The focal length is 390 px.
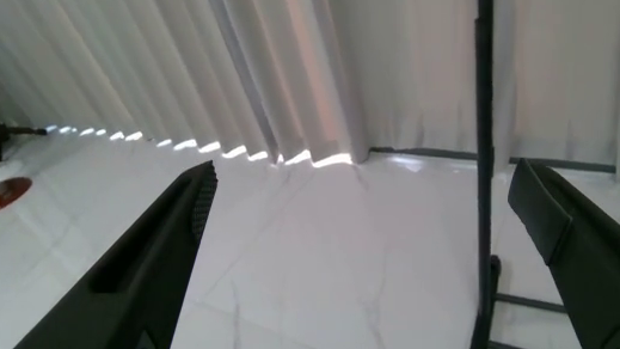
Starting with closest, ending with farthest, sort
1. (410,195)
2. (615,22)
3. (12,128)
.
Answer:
1. (615,22)
2. (410,195)
3. (12,128)

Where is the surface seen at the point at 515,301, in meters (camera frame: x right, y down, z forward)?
(0.536, 0.332, 0.960)

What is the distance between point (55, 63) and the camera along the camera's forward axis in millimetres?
2451

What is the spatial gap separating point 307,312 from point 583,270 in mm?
1042

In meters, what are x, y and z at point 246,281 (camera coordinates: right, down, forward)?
(-0.207, 0.356, 1.283)

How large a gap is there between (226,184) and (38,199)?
3.781 ft

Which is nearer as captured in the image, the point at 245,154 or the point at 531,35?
the point at 531,35

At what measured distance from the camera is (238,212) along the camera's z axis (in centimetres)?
161.9

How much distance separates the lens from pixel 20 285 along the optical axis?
1.574 m

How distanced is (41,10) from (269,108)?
149.1 cm

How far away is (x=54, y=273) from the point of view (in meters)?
1.583

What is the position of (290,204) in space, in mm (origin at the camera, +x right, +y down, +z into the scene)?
(-73, 125, 1563)

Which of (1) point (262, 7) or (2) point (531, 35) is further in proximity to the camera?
(1) point (262, 7)

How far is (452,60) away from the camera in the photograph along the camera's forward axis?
4.366 ft

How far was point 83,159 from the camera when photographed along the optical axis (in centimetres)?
245.4

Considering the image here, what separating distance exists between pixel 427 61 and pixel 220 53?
856 mm

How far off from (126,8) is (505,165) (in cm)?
178.7

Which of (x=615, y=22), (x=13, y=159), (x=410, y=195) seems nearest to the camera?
(x=615, y=22)

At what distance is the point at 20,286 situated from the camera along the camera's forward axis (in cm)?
156.7

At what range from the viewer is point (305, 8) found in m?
1.370

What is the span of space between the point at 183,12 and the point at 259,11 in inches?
15.53

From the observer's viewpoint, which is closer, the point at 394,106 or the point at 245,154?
the point at 394,106

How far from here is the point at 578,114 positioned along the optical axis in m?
1.221
